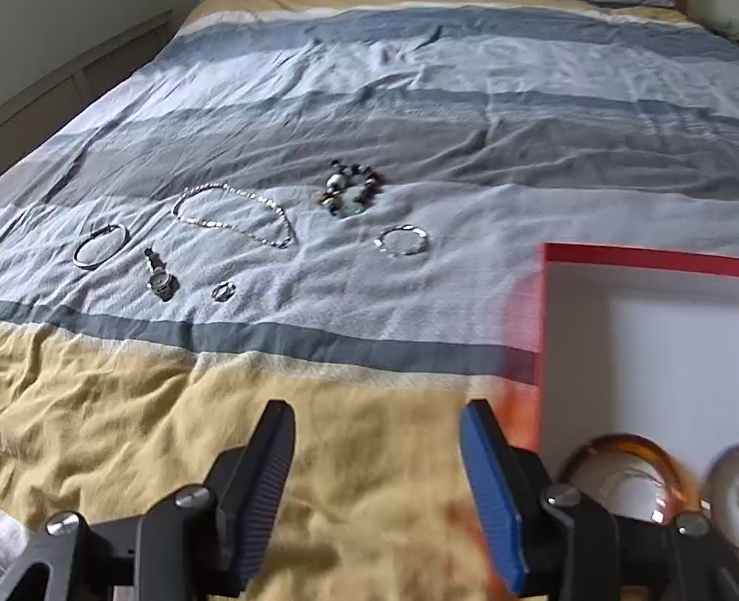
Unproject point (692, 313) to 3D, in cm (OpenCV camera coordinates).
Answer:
(22.5, 1.0, 25.7)

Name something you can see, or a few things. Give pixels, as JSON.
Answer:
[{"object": "amber bangle", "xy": [642, 451]}, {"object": "thin silver chain necklace", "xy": [235, 216]}]

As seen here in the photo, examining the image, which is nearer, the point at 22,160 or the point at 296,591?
the point at 296,591

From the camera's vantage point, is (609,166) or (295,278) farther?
(609,166)

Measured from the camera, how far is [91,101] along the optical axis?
1.456 meters

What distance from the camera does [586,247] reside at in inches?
10.63

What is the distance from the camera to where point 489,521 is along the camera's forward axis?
8.7 centimetres

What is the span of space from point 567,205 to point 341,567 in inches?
12.87

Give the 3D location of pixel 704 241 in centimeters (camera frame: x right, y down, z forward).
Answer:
(27.8, -4.8, 29.8)

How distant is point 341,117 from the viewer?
54.2cm

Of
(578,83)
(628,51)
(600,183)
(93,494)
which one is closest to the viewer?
(93,494)

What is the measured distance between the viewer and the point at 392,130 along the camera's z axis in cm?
49.9

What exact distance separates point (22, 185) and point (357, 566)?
0.815 metres

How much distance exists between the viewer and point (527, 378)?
0.833ft

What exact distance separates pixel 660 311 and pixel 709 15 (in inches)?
75.64

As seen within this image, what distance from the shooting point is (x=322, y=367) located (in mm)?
280

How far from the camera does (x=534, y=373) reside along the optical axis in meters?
0.256

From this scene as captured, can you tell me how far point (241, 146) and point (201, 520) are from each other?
1.716ft
